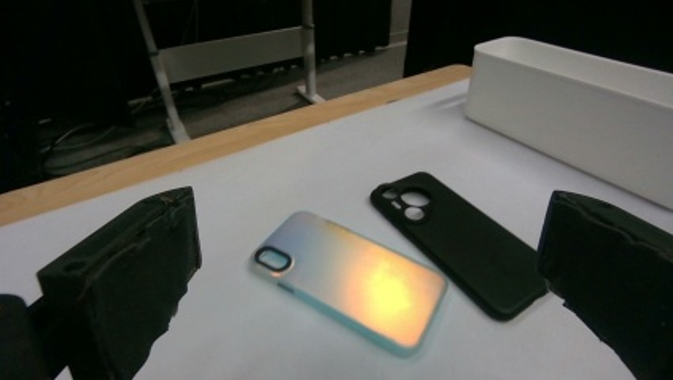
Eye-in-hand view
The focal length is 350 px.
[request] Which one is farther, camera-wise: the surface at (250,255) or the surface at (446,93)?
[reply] the surface at (446,93)
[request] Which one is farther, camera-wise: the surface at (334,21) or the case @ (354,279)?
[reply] the surface at (334,21)
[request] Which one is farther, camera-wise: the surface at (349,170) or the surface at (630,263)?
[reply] the surface at (349,170)
